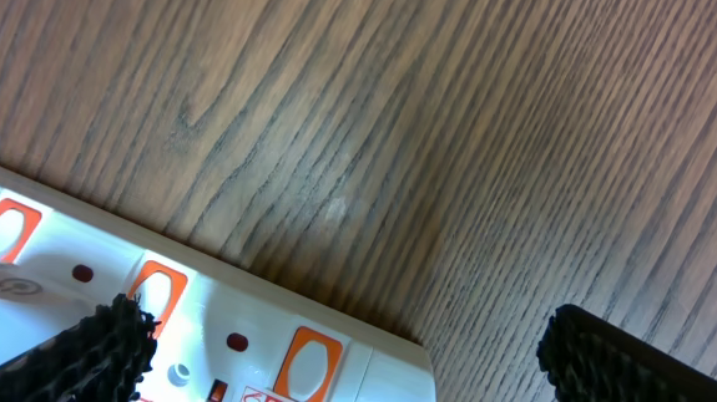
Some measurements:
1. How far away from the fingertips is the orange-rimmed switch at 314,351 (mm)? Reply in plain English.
39 millimetres.
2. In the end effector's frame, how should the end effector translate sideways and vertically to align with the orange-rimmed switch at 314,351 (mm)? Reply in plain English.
Go 13 millimetres to the left and 31 millimetres down.
